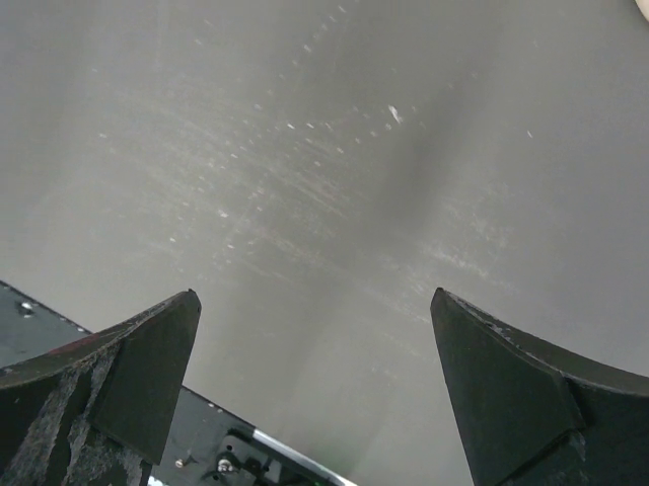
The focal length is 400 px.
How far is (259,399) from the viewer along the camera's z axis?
1.227 ft

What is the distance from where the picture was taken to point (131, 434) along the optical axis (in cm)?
9.7

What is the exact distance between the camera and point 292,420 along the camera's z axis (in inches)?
14.61

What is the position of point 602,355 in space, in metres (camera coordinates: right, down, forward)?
(0.214, 0.084, 0.302)

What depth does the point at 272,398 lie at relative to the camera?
0.37 metres

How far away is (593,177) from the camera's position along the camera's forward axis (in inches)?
10.97

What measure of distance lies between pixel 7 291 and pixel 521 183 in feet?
1.64

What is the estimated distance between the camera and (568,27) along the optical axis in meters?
0.26

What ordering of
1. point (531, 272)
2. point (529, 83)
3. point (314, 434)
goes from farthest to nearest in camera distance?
point (314, 434)
point (531, 272)
point (529, 83)

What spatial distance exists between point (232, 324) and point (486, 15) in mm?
317

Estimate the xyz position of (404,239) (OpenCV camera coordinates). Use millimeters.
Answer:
(63, -6, 316)

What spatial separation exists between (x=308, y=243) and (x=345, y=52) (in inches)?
5.94

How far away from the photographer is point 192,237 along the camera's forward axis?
354 millimetres

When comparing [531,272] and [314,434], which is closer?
[531,272]

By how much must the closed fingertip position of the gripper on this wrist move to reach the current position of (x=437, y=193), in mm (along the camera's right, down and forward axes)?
(90, -60, 154)

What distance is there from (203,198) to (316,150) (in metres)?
0.11

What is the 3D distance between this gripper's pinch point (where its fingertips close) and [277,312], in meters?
0.21

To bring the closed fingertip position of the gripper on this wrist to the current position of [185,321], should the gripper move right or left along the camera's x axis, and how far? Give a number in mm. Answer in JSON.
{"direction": "left", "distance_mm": 44}

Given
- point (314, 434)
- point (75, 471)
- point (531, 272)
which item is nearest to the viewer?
point (75, 471)

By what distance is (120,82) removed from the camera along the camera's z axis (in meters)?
0.34

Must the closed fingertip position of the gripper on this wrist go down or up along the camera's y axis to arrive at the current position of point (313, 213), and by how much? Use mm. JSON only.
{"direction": "up", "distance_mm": 47}

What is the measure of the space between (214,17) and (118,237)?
21.1 centimetres

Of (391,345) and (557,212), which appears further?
(391,345)

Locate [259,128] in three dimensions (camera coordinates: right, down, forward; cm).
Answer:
(-5.3, -9.6, 32.1)

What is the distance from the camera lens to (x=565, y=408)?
70 mm

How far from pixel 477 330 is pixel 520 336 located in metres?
0.01
